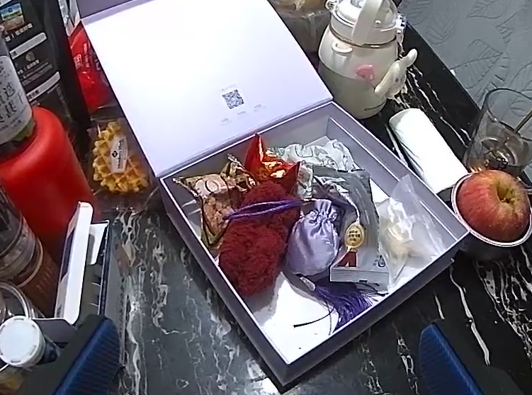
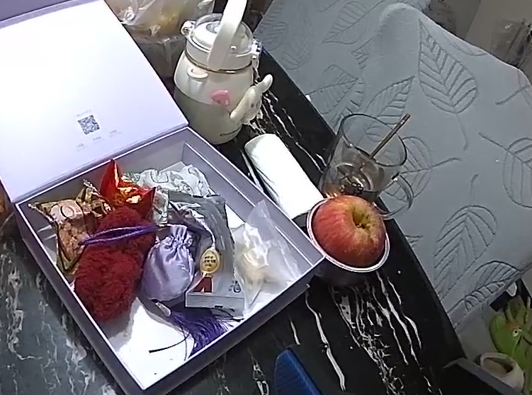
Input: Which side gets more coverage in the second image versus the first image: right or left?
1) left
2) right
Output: 2) right
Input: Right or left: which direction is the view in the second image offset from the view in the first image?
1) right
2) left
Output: 1) right
